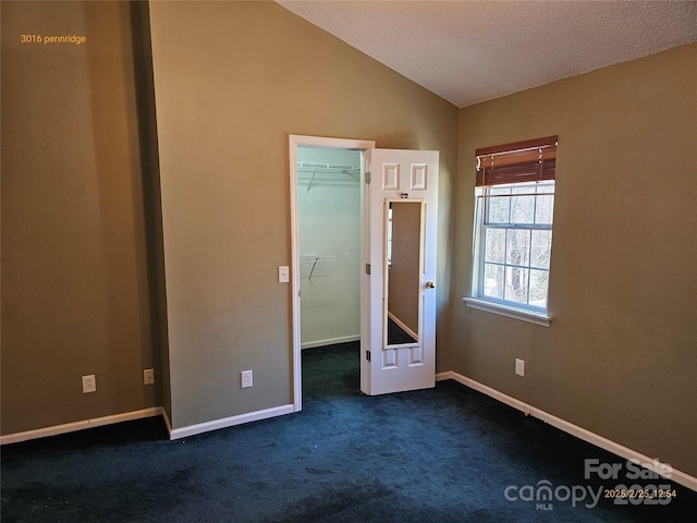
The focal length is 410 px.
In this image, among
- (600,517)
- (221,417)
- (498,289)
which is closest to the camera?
(600,517)

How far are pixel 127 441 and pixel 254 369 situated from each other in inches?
36.4

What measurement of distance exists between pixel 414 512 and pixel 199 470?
4.18 feet

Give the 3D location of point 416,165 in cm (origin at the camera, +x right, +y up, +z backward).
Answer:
(55, 78, -329)

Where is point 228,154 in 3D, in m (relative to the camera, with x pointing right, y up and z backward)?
(-0.81, 0.72, -2.74)

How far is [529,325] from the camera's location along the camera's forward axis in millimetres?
3064

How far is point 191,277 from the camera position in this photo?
270 cm

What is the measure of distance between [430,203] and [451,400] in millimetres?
1635

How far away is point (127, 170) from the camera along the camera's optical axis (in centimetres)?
284

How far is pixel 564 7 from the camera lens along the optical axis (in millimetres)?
2117

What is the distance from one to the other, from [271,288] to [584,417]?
2.32 m

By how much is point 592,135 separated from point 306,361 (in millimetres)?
3177

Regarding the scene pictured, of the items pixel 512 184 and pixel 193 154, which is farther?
pixel 512 184

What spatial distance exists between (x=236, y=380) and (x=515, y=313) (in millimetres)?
2155

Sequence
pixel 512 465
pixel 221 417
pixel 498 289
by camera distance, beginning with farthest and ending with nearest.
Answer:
pixel 498 289, pixel 221 417, pixel 512 465

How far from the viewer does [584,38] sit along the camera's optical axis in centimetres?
231

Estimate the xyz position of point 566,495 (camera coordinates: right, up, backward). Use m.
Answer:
(1.18, -1.26, -2.20)

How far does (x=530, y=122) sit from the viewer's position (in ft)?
9.82

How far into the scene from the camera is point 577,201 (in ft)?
8.88

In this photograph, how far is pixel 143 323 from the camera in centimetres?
299

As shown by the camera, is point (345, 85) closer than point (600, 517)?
No

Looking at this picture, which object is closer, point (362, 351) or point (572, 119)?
point (572, 119)

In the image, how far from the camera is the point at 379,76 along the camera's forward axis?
3.20 metres
